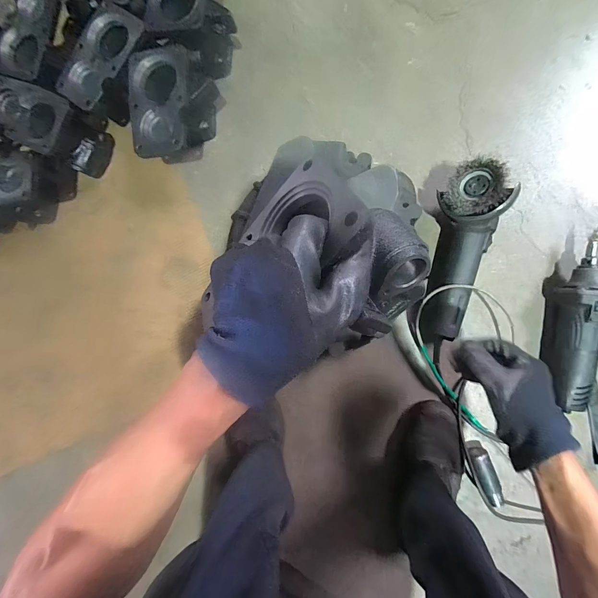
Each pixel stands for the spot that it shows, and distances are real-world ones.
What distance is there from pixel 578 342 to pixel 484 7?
0.62 meters

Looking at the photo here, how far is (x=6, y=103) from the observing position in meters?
0.56

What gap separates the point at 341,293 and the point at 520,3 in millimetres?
741

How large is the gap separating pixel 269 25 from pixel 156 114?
34.2 cm

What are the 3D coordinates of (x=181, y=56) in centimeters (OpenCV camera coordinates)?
(-19.8, -40.7, 49.3)

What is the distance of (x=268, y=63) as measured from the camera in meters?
0.61

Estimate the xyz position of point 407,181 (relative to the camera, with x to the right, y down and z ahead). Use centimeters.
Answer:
(19.2, -20.9, 52.1)

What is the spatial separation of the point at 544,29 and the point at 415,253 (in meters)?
0.64

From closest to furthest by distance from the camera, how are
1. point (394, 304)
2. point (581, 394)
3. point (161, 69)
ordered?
point (394, 304), point (581, 394), point (161, 69)

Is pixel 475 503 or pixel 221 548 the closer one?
pixel 221 548

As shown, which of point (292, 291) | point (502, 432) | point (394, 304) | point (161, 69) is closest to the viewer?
point (292, 291)

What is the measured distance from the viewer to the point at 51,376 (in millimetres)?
648

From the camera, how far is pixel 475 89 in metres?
0.54

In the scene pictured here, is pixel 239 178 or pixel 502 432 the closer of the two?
pixel 502 432

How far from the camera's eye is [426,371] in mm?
541

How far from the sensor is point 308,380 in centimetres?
58.8

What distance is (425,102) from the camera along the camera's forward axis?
0.55 metres

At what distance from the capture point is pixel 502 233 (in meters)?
0.53

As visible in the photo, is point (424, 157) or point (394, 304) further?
point (424, 157)

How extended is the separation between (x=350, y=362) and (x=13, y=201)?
73.4 cm

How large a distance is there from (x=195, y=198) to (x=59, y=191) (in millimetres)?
303

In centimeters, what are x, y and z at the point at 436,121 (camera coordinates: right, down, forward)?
(25.7, -33.1, 54.9)

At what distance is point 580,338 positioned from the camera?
1.505 ft
